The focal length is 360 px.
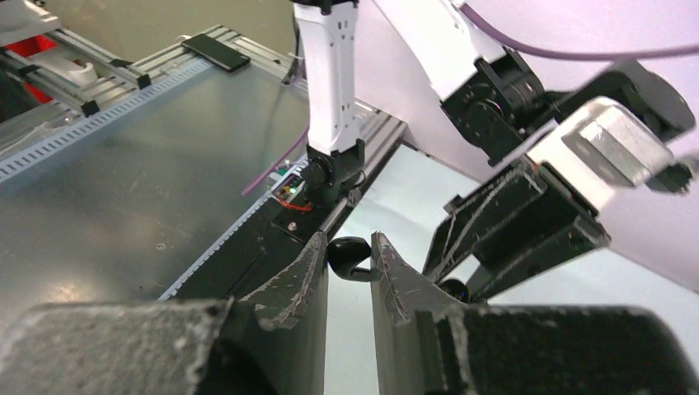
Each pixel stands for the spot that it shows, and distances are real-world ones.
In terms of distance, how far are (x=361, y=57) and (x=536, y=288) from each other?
22.99 inches

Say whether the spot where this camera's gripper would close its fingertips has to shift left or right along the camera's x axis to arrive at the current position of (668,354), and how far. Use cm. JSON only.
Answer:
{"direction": "right", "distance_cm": 3.1}

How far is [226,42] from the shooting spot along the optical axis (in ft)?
3.00

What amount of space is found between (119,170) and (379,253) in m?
0.65

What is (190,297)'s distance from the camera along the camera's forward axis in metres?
0.50

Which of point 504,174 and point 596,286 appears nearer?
point 504,174

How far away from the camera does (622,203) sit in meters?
0.70

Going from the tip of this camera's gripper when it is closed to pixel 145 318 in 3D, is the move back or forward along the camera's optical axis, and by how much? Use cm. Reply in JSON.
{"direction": "back", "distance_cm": 11.5}

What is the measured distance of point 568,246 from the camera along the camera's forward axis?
0.736 ft

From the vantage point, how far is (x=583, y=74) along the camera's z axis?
23.36 inches

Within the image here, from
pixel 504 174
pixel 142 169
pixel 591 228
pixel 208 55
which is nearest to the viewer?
pixel 591 228

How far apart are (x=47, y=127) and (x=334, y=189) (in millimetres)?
539

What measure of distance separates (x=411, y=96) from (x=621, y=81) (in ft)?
1.83

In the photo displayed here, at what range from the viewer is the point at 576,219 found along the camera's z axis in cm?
22.0

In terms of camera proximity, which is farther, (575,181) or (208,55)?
(208,55)

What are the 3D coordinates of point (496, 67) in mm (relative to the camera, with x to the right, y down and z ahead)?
(127, -117, 310)

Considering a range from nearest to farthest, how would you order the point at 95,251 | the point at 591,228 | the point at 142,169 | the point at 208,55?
the point at 591,228, the point at 95,251, the point at 142,169, the point at 208,55

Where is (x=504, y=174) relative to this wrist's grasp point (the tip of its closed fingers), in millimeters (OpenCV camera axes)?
(109, -35, 104)

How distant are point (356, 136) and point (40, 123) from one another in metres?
0.59

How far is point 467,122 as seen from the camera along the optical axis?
32.8 centimetres

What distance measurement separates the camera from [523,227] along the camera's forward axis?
23.9 centimetres

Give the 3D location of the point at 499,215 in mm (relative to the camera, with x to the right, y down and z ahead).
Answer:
(99, 11, 239)

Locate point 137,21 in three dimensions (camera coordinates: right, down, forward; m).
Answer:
(-1.011, -0.835, 1.649)

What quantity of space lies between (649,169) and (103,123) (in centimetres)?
80.7

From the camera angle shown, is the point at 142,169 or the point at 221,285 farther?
the point at 142,169

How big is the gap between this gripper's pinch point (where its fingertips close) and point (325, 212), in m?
0.48

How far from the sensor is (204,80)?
0.81 meters
